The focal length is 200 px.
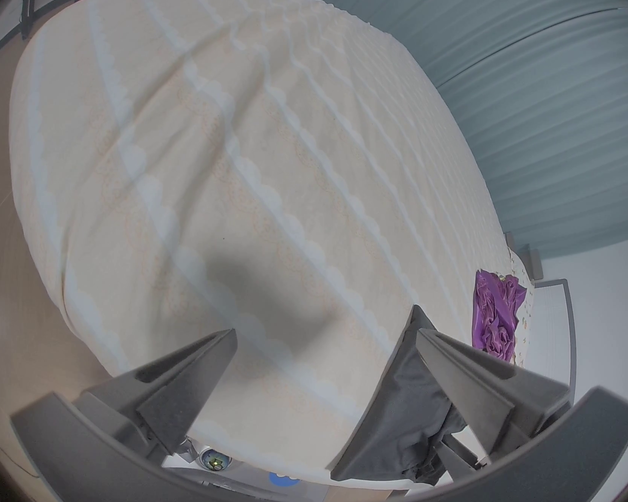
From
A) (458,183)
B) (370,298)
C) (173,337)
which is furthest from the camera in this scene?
(458,183)

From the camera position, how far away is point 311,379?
0.464 ft

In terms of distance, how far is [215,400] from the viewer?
103 millimetres

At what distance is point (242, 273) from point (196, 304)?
0.036 metres

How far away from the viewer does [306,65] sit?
194 millimetres

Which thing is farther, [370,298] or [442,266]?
[442,266]

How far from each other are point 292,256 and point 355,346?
10.3 centimetres

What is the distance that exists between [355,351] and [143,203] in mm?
200

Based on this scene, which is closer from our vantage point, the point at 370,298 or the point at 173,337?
the point at 173,337

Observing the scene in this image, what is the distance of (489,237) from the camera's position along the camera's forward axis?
0.628m

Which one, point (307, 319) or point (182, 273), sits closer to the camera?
point (182, 273)

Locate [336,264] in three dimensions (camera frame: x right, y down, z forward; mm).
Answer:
(20, 12, 172)

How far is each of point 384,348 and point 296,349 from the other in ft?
0.344

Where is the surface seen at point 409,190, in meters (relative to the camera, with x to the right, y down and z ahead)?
(0.145, -0.092, 0.271)

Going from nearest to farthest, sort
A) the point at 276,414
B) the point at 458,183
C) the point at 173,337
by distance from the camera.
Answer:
the point at 173,337 < the point at 276,414 < the point at 458,183

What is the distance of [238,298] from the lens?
124 mm

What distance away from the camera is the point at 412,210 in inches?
10.40

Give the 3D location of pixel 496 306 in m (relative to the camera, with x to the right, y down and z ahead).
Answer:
(0.452, 0.146, 0.364)

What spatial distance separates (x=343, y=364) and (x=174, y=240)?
162 millimetres

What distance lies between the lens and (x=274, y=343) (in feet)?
0.434

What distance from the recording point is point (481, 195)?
0.694m

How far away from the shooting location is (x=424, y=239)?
10.71 inches

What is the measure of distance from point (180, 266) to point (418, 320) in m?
0.247
